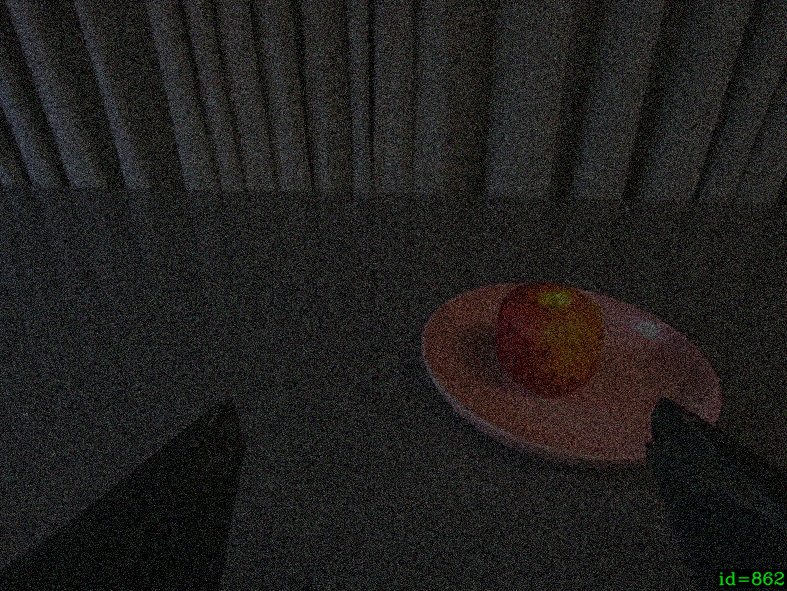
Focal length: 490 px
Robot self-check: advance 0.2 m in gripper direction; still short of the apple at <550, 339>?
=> No
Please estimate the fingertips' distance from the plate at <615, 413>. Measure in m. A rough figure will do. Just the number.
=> 0.26
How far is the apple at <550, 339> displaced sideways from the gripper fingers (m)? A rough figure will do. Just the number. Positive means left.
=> -0.09
